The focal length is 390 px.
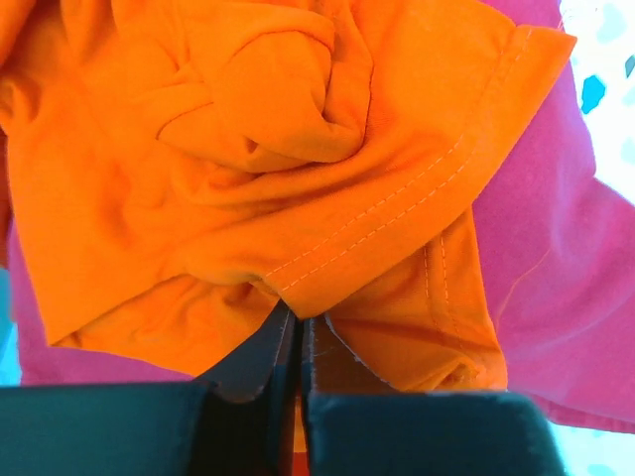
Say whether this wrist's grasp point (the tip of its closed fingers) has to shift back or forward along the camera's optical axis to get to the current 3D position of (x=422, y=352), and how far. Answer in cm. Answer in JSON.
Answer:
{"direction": "back", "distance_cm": 1.9}

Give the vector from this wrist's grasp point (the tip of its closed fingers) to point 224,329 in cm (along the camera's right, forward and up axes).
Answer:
(-3.3, 1.2, -1.2)

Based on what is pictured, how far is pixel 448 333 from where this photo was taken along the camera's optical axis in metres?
0.129

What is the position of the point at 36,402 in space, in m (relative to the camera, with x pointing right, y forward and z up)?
(-0.024, 0.032, -0.013)

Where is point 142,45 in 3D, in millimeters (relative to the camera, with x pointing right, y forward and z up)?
(-71, 150, 77)

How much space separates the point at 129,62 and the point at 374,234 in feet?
0.406

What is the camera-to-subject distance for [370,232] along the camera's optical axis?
115 mm

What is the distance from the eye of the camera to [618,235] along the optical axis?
6.67 inches

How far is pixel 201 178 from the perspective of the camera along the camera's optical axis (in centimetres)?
14.6

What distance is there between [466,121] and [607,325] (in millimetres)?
131

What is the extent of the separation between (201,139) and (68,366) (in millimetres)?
170

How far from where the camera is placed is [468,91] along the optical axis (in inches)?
4.40

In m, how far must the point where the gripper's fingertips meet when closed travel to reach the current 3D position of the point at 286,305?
0.021

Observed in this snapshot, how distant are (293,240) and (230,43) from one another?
61mm

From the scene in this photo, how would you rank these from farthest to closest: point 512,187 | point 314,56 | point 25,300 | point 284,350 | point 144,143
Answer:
point 25,300 > point 144,143 > point 512,187 > point 314,56 > point 284,350

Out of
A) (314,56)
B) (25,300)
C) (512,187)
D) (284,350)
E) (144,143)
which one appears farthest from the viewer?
(25,300)

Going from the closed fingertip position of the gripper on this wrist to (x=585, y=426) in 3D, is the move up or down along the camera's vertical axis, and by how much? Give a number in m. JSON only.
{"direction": "down", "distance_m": 0.077}

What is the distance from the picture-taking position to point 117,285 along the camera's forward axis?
18.6 centimetres

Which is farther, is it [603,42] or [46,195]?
[603,42]

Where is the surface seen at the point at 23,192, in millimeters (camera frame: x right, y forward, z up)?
(-147, 186, 24)

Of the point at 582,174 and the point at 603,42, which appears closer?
the point at 582,174

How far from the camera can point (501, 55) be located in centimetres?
11.1

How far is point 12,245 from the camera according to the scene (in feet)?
0.651

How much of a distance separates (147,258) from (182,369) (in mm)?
60

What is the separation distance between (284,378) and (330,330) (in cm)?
3.1

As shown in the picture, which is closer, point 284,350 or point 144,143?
point 284,350

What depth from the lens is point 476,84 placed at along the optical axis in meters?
0.112
